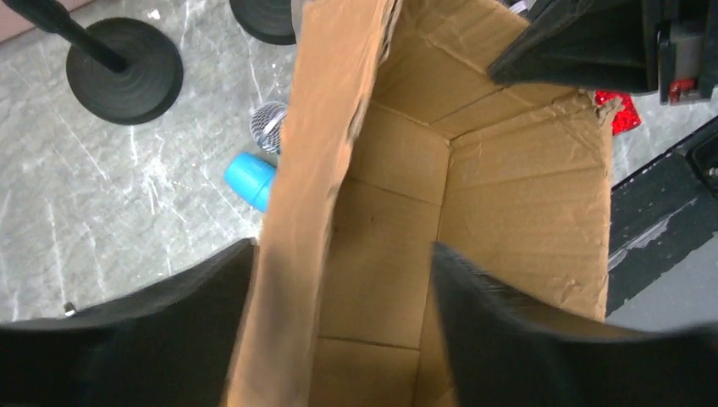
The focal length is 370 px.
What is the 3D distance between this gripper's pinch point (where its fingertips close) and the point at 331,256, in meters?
0.12

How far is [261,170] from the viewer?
355 millimetres

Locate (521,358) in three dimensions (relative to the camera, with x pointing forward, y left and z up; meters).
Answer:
(0.067, -0.030, -0.028)

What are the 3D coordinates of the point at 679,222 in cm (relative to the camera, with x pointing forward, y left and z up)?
(43.4, -38.6, -2.0)

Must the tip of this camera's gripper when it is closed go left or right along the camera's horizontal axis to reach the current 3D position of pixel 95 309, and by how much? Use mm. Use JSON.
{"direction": "left", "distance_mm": 50}

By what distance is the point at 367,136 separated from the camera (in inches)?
10.98

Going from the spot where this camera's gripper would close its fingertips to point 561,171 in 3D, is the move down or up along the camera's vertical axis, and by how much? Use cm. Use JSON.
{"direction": "up", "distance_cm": 3.8}

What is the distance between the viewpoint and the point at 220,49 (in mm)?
393

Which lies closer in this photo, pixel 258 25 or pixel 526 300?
pixel 526 300

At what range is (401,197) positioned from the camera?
29.1 centimetres

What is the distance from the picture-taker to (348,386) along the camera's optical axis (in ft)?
0.88

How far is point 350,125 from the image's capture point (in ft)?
0.40

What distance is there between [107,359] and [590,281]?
214mm

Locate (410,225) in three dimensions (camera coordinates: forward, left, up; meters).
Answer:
(0.294, -0.042, -0.016)

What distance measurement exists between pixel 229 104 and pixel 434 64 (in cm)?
25.1

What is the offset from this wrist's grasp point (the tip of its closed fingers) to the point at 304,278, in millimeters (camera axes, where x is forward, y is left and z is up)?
(-25, 12, -7)

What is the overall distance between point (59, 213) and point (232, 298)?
0.37 meters

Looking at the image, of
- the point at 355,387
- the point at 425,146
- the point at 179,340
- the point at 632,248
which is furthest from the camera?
the point at 632,248

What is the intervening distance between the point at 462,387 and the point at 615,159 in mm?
446

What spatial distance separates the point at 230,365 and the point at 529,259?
18.4 centimetres

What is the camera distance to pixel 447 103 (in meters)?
0.26

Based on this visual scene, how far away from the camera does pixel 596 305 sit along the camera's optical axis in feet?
0.62

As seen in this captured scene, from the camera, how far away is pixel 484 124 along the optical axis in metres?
0.28

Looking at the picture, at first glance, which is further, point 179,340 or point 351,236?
point 351,236

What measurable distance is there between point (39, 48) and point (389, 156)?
0.39m

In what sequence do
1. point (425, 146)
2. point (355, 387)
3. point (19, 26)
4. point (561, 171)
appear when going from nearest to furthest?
point (561, 171) → point (355, 387) → point (425, 146) → point (19, 26)

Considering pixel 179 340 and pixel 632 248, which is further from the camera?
pixel 632 248
